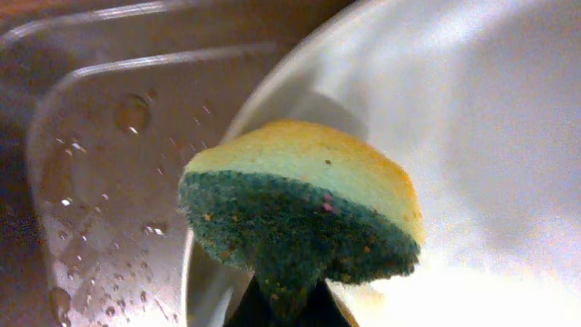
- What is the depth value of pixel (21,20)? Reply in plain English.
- Along the camera's viewing axis, pixel (21,20) is 103mm out.
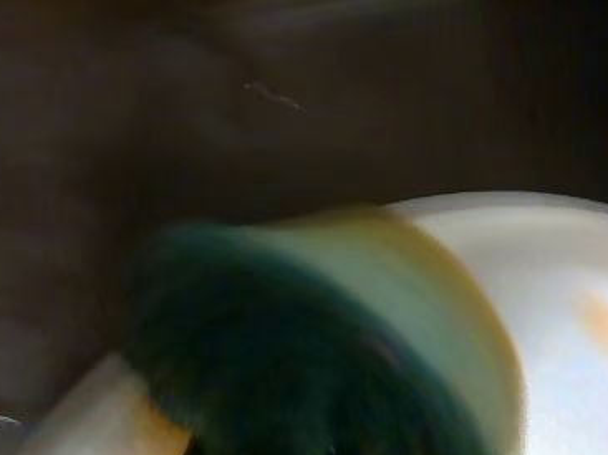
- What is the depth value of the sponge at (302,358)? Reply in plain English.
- Along the camera's viewing axis, the sponge at (302,358) is 92mm out.
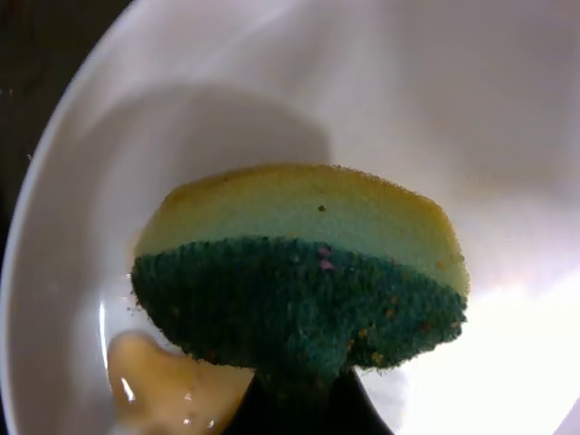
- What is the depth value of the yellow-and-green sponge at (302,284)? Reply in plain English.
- Along the camera's viewing axis, the yellow-and-green sponge at (302,284) is 69mm out.
